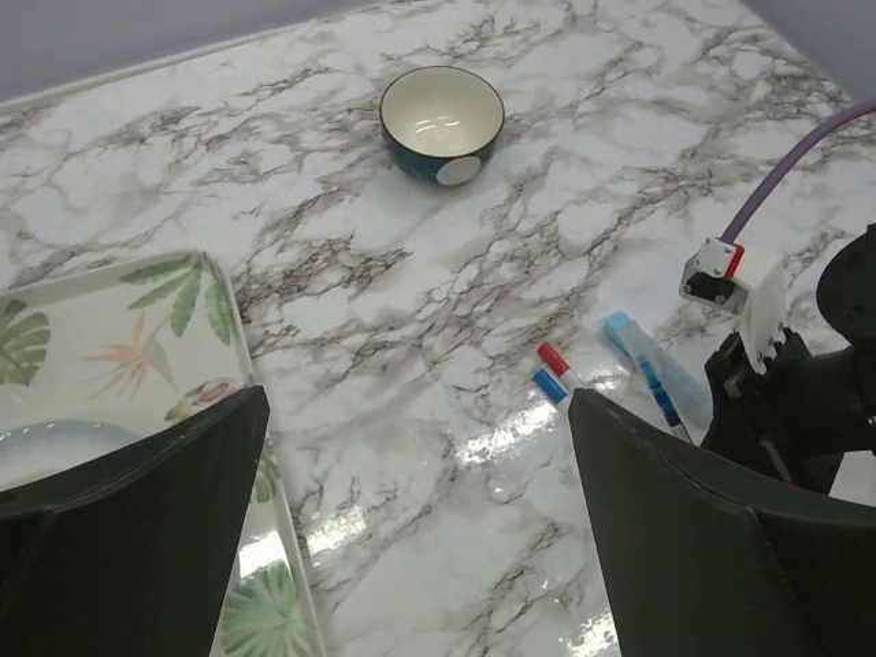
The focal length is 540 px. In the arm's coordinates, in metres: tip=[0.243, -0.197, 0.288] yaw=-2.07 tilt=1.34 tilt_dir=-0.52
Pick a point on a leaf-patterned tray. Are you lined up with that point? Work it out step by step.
Leaf-patterned tray: at (134, 345)
Going straight down, the gripper lands at: (407, 527)
Error right in the image ≈ -0.224 m
Error up in the image ≈ 0.135 m
Image right, in the arm's axes = (cos(yaw), sin(yaw)) = (cos(-2.07), sin(-2.07)) = (-0.479, -0.878)
Image up, in the arm's axes = (-sin(yaw), cos(yaw)) = (0.878, -0.479)
Move = error right · image right + error up · image up = -0.224 · (-0.479, -0.878) + 0.135 · (0.878, -0.479) = (0.226, 0.132) m
Goal = tip + move = (0.243, -0.197) + (0.226, 0.132) = (0.469, -0.065) m
Length of the move = √(0.226² + 0.132²) = 0.262 m
Lined up (within 0.02 m)? 0.262 ≥ 0.02, so no
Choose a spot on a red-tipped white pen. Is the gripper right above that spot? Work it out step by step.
Red-tipped white pen: at (555, 362)
Going straight down, the gripper lands at: (407, 527)
Error right in the image ≈ 0.119 m
Error up in the image ≈ 0.129 m
Image right, in the arm's axes = (cos(yaw), sin(yaw)) = (cos(-2.07), sin(-2.07)) = (-0.479, -0.878)
Image up, in the arm's axes = (-sin(yaw), cos(yaw)) = (0.878, -0.479)
Move = error right · image right + error up · image up = 0.119 · (-0.479, -0.878) + 0.129 · (0.878, -0.479) = (0.056, -0.166) m
Goal = tip + move = (0.243, -0.197) + (0.056, -0.166) = (0.299, -0.363) m
Length of the move = √(0.056² + (-0.166)²) = 0.175 m
Lined up (within 0.02 m)? 0.175 ≥ 0.02, so no
